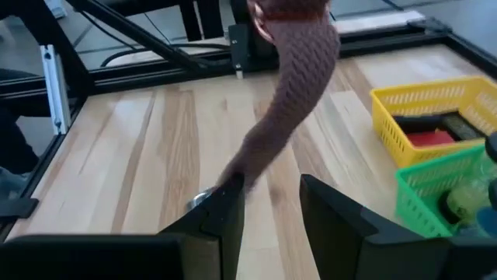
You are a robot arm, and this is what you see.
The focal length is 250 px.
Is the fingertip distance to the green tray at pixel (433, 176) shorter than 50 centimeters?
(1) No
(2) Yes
(2) Yes
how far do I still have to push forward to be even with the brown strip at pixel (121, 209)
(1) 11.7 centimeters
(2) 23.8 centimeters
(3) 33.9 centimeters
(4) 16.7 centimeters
(4) 16.7 centimeters
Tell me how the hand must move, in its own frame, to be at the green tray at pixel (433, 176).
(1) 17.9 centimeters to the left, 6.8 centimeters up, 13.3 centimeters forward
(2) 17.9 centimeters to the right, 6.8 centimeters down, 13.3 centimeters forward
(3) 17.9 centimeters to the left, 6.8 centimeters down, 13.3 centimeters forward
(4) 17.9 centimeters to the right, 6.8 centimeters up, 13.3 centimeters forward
(2) 17.9 centimeters to the right, 6.8 centimeters down, 13.3 centimeters forward
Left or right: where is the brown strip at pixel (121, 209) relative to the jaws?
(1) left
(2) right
(1) left
